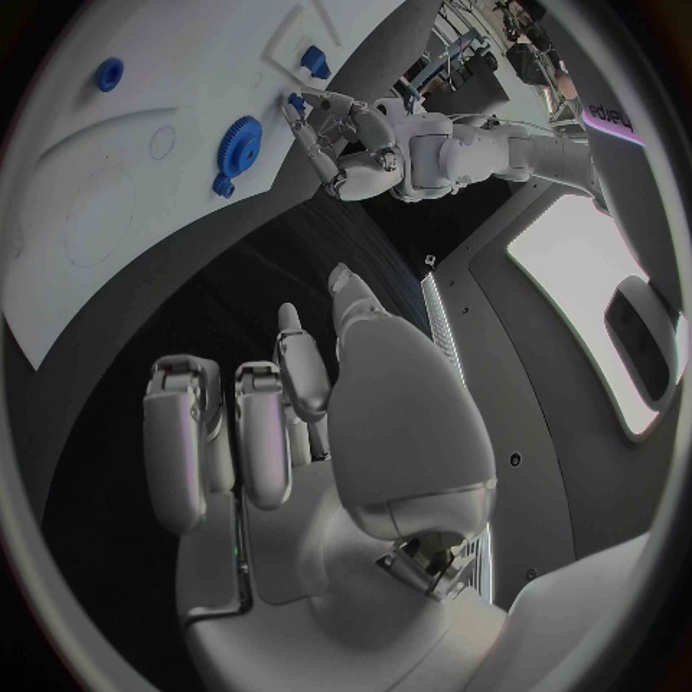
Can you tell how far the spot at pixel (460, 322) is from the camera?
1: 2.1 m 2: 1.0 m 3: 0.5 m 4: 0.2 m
1
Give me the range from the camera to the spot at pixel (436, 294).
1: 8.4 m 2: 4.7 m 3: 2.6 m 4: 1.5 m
3
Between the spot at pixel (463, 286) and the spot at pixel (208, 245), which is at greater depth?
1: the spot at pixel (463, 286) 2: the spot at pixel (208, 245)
1
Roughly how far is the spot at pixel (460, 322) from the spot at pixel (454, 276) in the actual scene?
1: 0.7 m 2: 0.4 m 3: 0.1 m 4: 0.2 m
1
